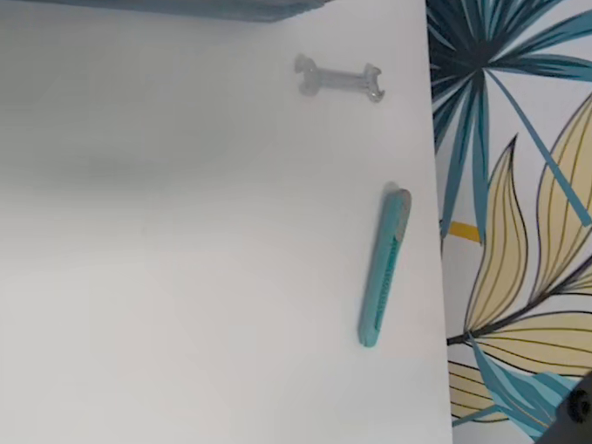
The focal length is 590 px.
Is pixel 105,11 further back in the scene than pixel 295,266? (yes/no)
=> no
What's the distance from my viewpoint to pixel 80,146 in mm? Tell me briefly.
=> The range from the camera to pixel 80,146 is 269 millimeters.
What's the z-distance of pixel 428,229 from the camera in mm? Tell me briefly.
=> The image puts pixel 428,229 at a depth of 675 millimeters.
Please verify whether the lens is less than 300 millimeters from pixel 459,270. (yes/no)
=> no
Could you figure out which of pixel 565,256 and pixel 382,10 is farther away? Answer in a sentence.
=> Of the pair pixel 565,256 and pixel 382,10, the one farther out is pixel 565,256.
Roughly how far is pixel 565,256 from pixel 105,11 in the actual scene in mm? Answer in a sentence.
=> In the real scene, pixel 565,256 and pixel 105,11 are separated by 569 millimeters, point to point.
Pixel 382,10 to pixel 295,266, how far in mm? Tell me briefly.
=> Pixel 382,10 and pixel 295,266 sit about 289 millimeters from each other.
